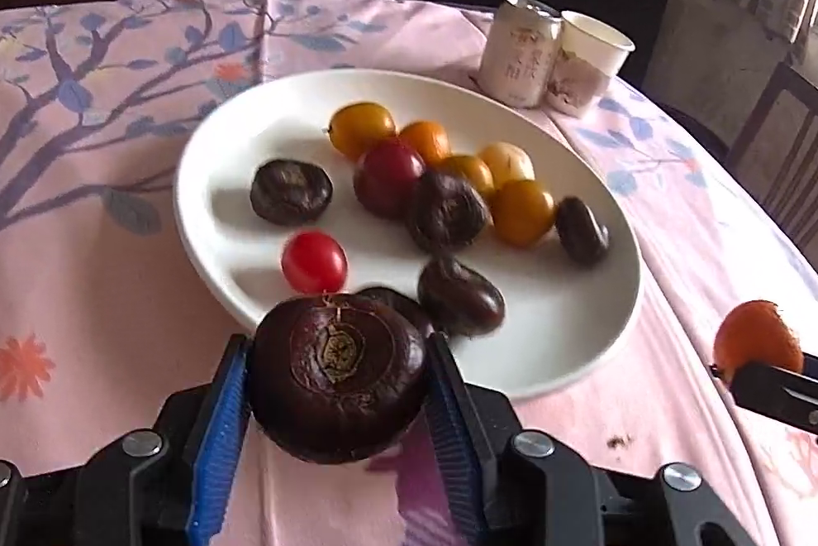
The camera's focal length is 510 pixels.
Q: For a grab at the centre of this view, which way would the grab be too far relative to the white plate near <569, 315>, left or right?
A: left
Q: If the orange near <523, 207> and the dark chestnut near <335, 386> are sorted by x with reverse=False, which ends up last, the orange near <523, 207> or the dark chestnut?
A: the orange
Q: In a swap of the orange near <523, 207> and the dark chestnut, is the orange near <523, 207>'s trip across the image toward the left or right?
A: left
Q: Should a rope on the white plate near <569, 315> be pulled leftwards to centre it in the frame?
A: yes
